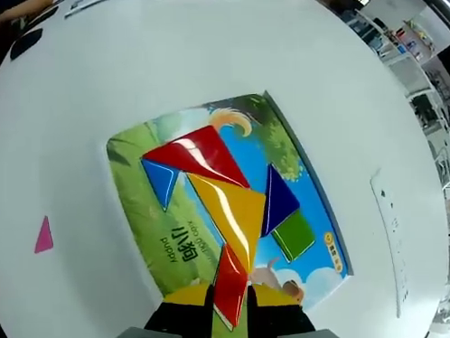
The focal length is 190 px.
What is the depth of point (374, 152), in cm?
23.8
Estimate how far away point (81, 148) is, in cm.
13.5
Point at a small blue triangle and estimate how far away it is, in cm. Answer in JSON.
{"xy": [282, 203], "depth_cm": 14.6}
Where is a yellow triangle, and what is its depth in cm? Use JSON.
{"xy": [233, 206], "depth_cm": 13.7}
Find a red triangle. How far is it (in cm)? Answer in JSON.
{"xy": [200, 154], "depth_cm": 14.0}
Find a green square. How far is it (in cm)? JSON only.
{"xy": [294, 235], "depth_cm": 14.4}
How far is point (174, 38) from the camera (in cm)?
18.4
